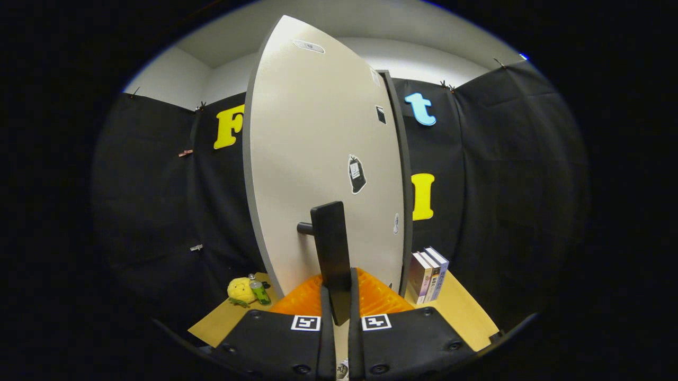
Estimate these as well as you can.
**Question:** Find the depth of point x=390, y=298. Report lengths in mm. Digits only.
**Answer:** 86

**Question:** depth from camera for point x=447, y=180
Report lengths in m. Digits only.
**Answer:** 0.833

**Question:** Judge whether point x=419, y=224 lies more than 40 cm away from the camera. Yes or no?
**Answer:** yes

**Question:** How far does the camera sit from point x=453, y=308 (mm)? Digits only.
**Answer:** 411

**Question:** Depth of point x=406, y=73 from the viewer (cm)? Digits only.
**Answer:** 79.1

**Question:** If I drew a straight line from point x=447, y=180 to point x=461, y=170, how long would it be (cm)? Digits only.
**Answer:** 11.6

